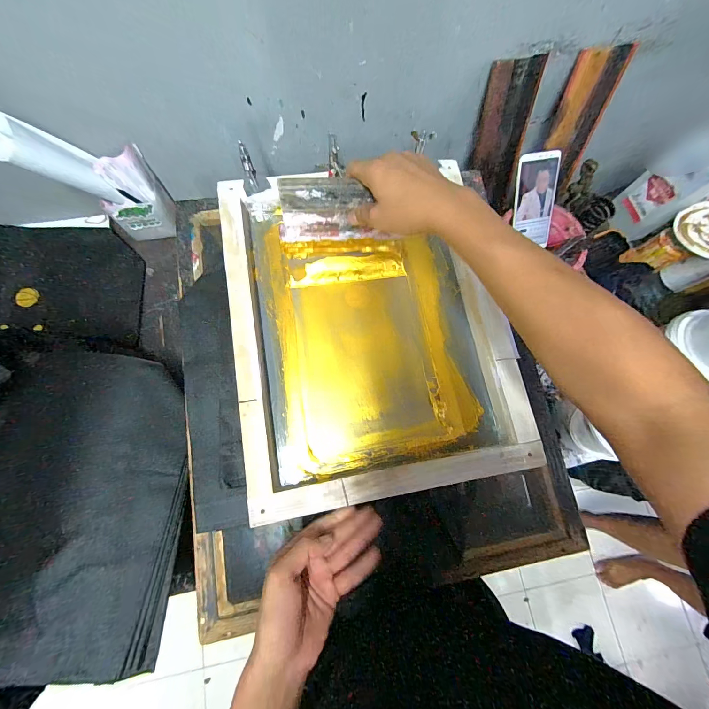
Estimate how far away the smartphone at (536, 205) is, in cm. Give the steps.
Edge pixels: (553, 150), (539, 245)
Actual size across the line of sight ≈ 16.9 cm
Size in the image = √((553 - 539)² + (245 - 150)²) = 96 px
Focal length ≈ 320 px
Depth = focal length × actual size / size in the image = 320 × 16.9 / 96 = 56.3 cm
